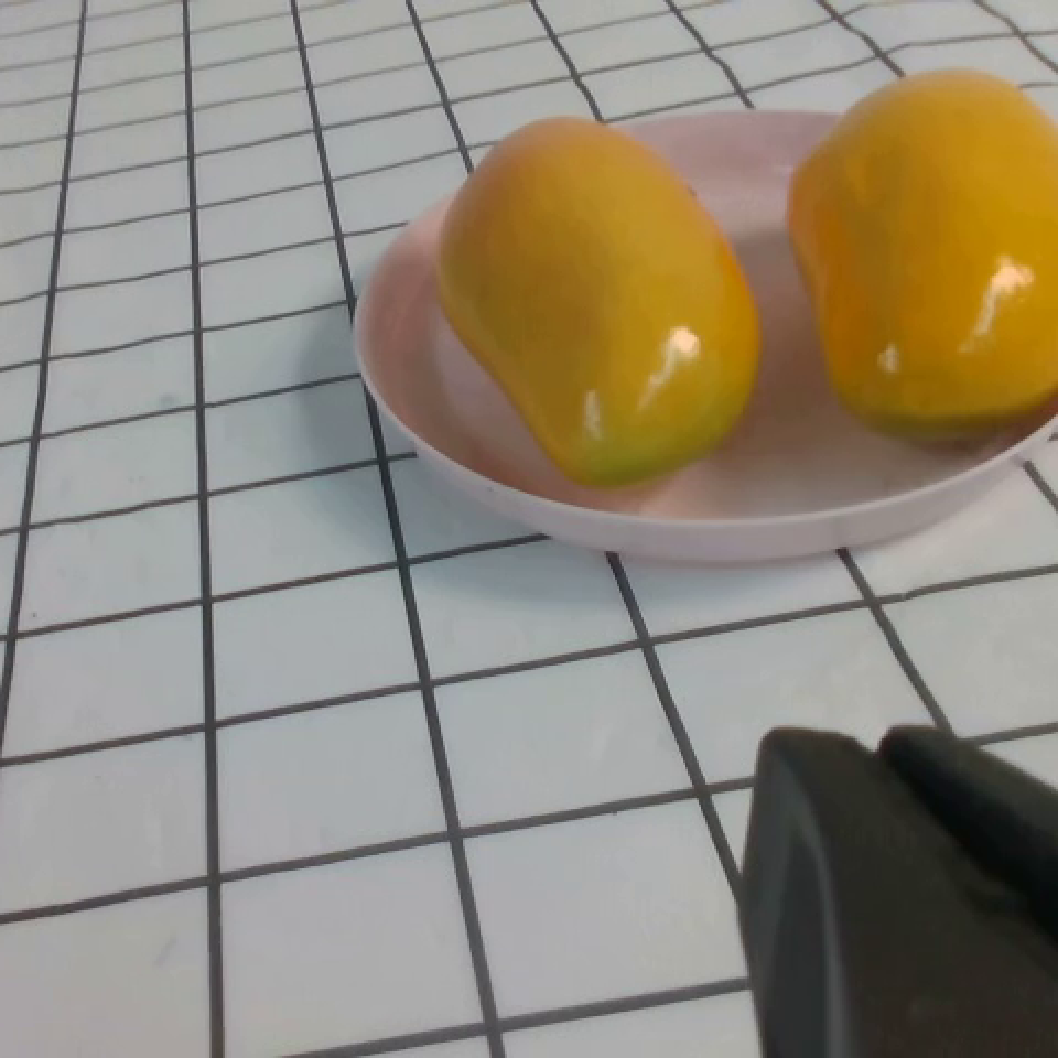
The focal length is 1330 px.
<question>Looking at one of the mangoes, how wide is it? In millimeters, please.</question>
<answer>61 millimeters.</answer>
<question>Report the depth value at the pink plate. In millimeters, please.</question>
<answer>306 millimeters.</answer>
<question>What's the distance from my viewpoint to the mangoes? In millimeters, please.</question>
<answer>295 millimeters.</answer>
